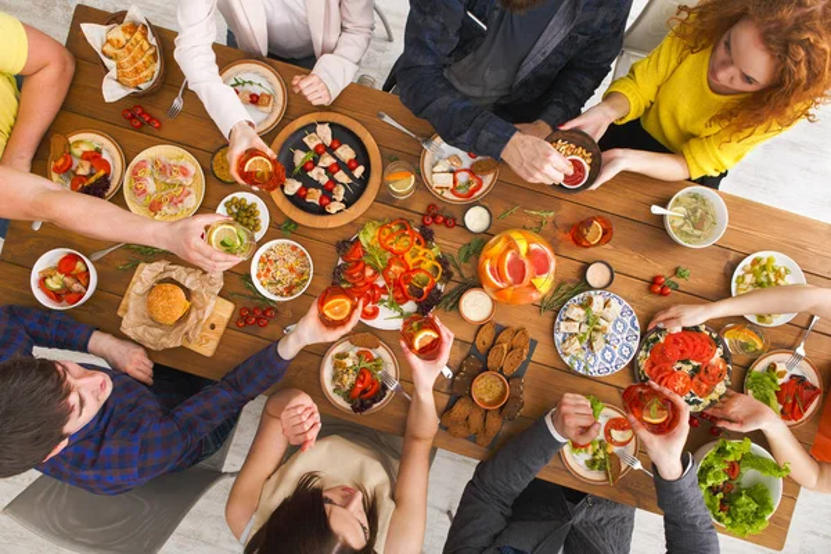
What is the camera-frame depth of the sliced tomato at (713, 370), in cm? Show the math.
Opposite edges: (696, 375), (726, 374)
Physical span across the line of sight ~ 10.6 cm
Span in pixels = sqrt((726 - 696)**2 + (375 - 374)**2) = 30 px
Focal length ~ 500 px
Depth = focal length * physical span / span in pixels = 500 * 10.6 / 30 = 176.7 cm
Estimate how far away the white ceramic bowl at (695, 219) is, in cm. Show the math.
Opposite edges: (662, 217), (728, 217)
Physical span across the line of sight ~ 24.4 cm
Span in pixels = 728 - 662 = 66 px
Depth = focal length * physical span / span in pixels = 500 * 24.4 / 66 = 184.8 cm
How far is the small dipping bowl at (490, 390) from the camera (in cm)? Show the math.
Opposite edges: (490, 370), (490, 410)
Physical span across the line of sight ~ 14.6 cm
Span in pixels = 410 - 370 = 40 px
Depth = focal length * physical span / span in pixels = 500 * 14.6 / 40 = 182.5 cm
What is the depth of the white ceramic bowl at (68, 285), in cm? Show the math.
Opposite edges: (29, 279), (97, 279)
Physical span across the line of sight ~ 24.7 cm
Span in pixels = 97 - 29 = 68 px
Depth = focal length * physical span / span in pixels = 500 * 24.7 / 68 = 181.6 cm
